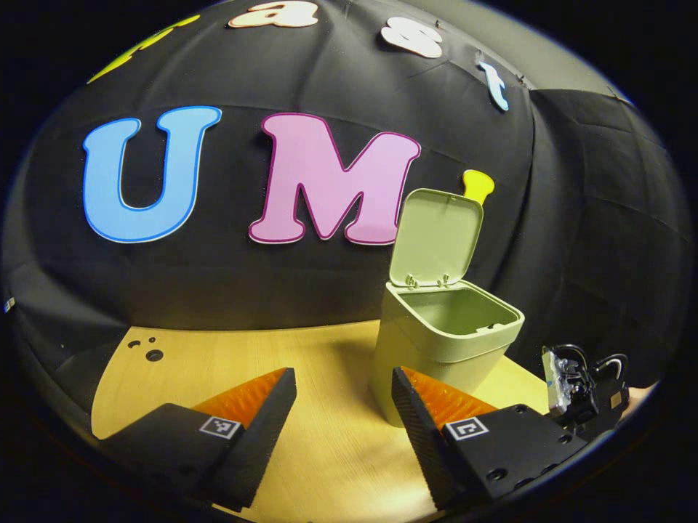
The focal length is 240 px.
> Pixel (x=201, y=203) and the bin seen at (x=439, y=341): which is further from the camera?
Pixel (x=201, y=203), it's more distant.
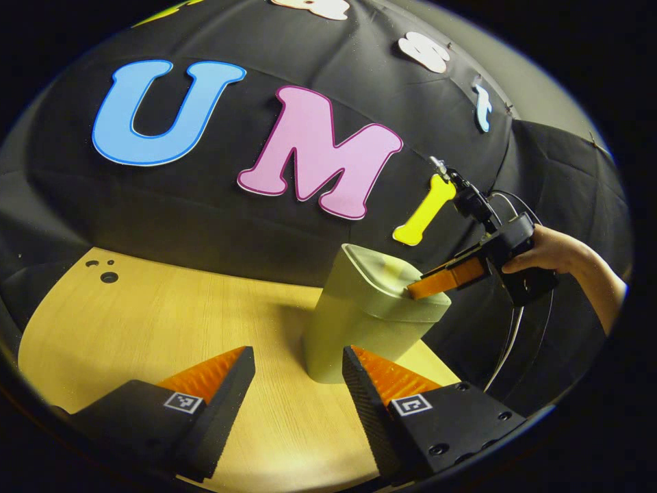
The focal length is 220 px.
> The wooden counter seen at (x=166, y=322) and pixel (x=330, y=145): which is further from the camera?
Pixel (x=330, y=145), it's more distant.
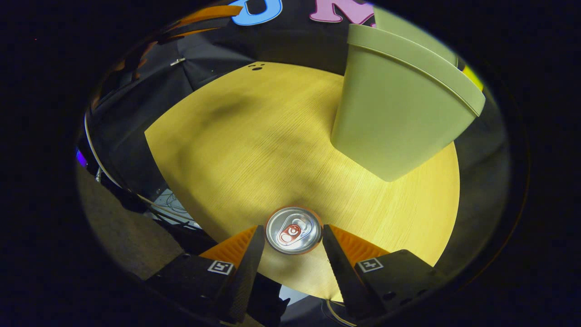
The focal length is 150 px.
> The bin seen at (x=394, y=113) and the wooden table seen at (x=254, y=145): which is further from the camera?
The wooden table, it's more distant.
